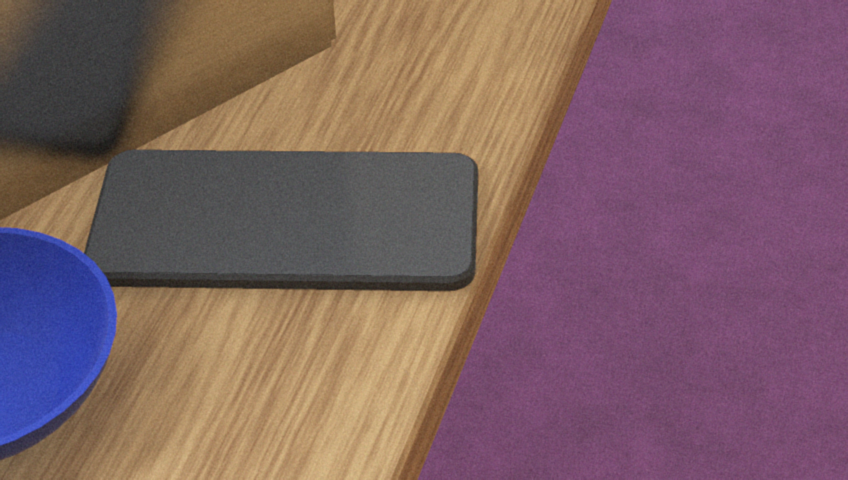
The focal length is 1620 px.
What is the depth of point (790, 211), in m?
1.793
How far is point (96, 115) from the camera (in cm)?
68.7
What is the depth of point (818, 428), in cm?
157.9
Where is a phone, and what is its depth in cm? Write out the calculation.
Position in the image: (287, 220)
Edge pixels: (93, 217), (476, 222)
Size in pixels = sqrt((476 - 93)**2 + (222 - 217)**2) = 383 px
Actual size ~ 15.8 cm
Distance from the camera = focal length * actual size / size in pixels = 1620 * 15.8 / 383 = 66.8 cm
